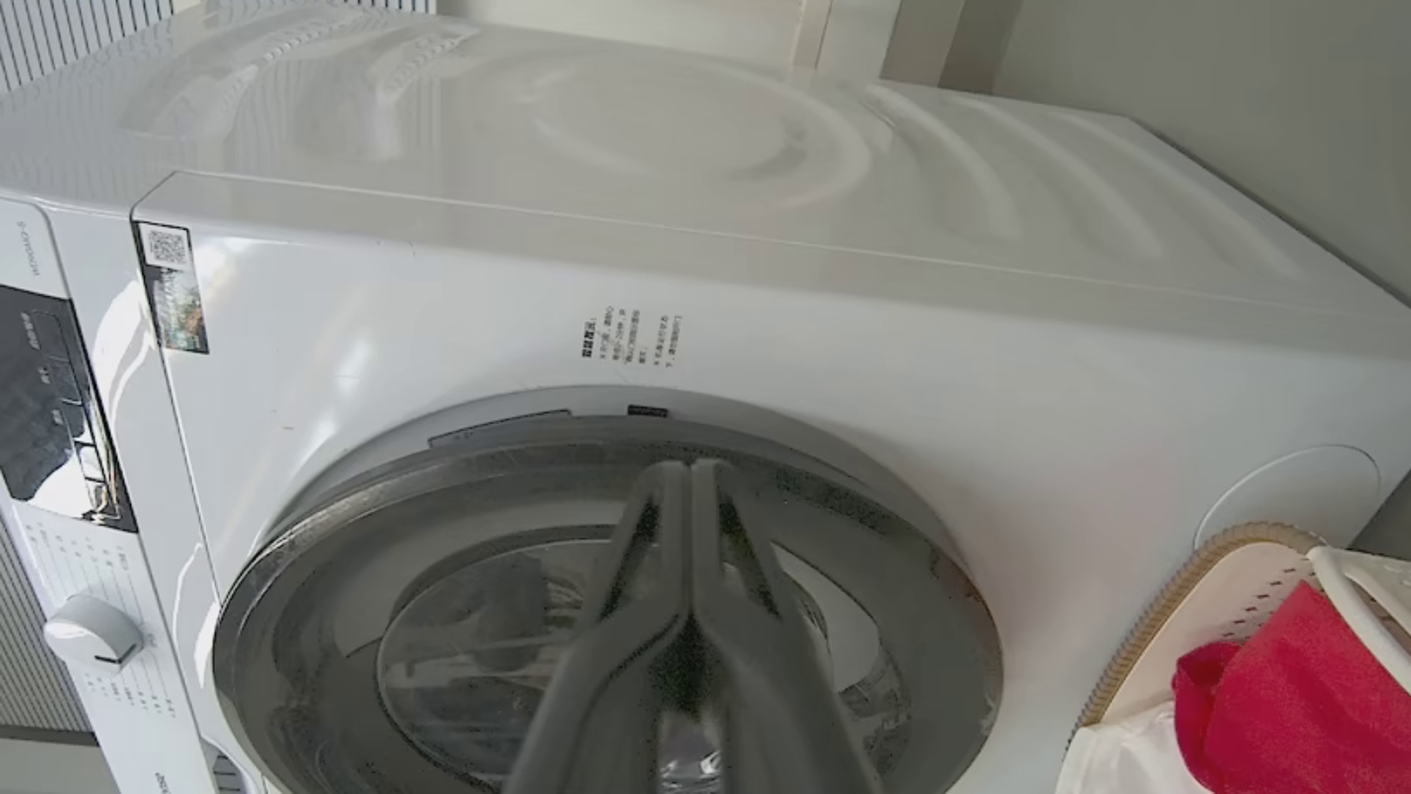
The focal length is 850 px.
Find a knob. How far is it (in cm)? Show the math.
Pixel: (90, 633)
Opposite edges: (59, 609), (126, 661)
Apparent size = sqrt((126 - 59)**2 + (661 - 609)**2) = 85 px
True size ~ 5.2 cm
Depth = focal length * true size / apparent size = 850 * 5.2 / 85 = 52.0 cm
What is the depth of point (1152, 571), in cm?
52.4
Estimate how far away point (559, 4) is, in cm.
131.9
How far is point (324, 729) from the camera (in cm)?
57.2
